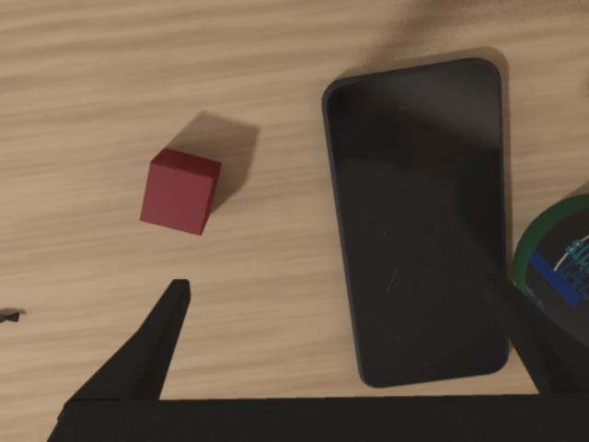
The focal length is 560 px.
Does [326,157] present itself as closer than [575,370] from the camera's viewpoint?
No

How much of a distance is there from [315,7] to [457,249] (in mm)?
120

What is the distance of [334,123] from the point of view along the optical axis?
9.04 inches

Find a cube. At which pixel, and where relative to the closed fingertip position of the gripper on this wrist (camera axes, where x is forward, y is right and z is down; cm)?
(179, 191), offset (4.7, -5.9, -3.2)

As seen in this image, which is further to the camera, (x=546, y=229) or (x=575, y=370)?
(x=546, y=229)

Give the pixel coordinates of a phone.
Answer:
(420,217)

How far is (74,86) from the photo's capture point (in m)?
0.233

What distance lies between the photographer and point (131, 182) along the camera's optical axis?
0.247m

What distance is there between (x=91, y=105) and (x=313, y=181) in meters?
0.099

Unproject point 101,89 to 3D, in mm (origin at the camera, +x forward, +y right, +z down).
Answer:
(233, -80, -55)

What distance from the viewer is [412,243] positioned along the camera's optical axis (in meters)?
0.248

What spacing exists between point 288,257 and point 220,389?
0.266 feet

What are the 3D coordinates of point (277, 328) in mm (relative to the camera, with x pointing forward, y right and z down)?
(272, -8, 52)

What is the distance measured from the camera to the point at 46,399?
0.287m

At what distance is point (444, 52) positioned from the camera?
0.747 feet

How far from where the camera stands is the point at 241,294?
10.47 inches

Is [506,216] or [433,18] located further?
[506,216]

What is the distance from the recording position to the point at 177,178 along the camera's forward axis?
220mm

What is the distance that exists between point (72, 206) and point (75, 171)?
0.017 m
